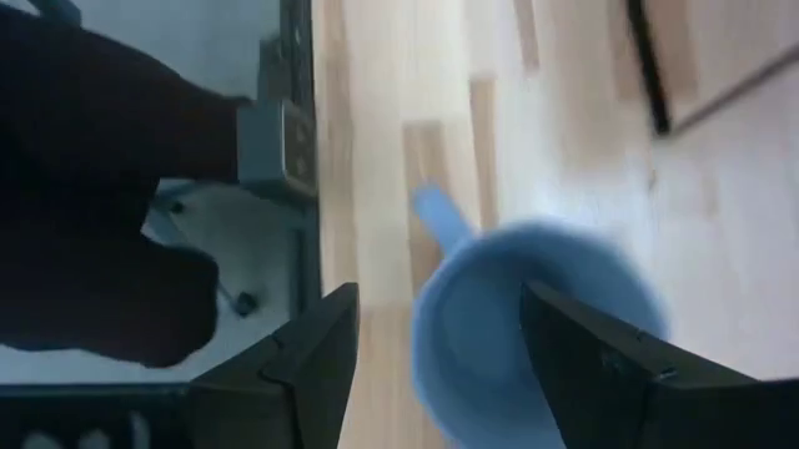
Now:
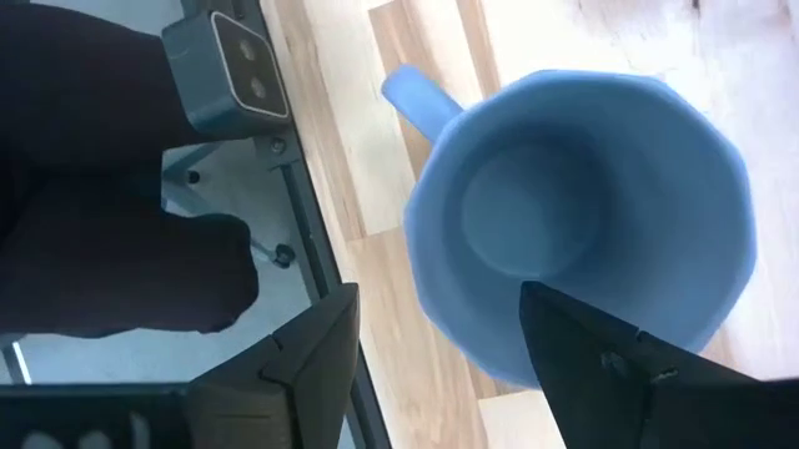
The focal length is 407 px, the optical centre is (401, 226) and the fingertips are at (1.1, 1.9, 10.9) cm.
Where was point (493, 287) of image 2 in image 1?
[461, 380]
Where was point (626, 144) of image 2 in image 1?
[585, 282]
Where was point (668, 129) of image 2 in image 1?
[615, 278]
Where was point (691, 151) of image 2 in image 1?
[628, 297]
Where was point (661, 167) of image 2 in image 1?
[606, 304]
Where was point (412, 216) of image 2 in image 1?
[419, 311]
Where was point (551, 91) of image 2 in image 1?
[541, 235]
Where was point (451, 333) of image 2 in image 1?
[433, 410]
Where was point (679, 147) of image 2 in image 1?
[621, 293]
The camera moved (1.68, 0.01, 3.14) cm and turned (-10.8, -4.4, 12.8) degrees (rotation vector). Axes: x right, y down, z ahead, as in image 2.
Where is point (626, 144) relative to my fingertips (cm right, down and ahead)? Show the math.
Match in image 1: (585, 282)
Lens distortion: small, but the shift is too small to rely on once the turn is undone
Estimated depth ≈ 13.0 cm
Right of the camera = (x - centre x) × depth / focal length = (626 - 401) × 13.0 / 407 = 7.2 cm
Down from the camera = (y - centre y) × depth / focal length = (144 - 226) × 13.0 / 407 = -2.6 cm
From the fingertips = (right, down, depth) - fingertips = (7.2, -2.6, 13.0) - (1.1, 1.9, 10.9) = (6.1, -4.5, 2.1) cm
Would the fingertips close on that exact spot? no
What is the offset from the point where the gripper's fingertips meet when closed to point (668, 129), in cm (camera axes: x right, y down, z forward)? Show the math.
Match in image 1: (615, 278)
Lens distortion: small, but the shift is too small to rely on once the turn is undone
Estimated depth ≈ 10.5 cm
Right of the camera = (x - centre x) × depth / focal length = (668 - 401) × 10.5 / 407 = 6.9 cm
Down from the camera = (y - centre y) × depth / focal length = (129 - 226) × 10.5 / 407 = -2.5 cm
From the fingertips = (right, down, depth) - fingertips = (6.9, -2.5, 10.5) - (1.1, 1.9, 10.9) = (5.8, -4.4, -0.4) cm
Would the fingertips close on that exact spot? no
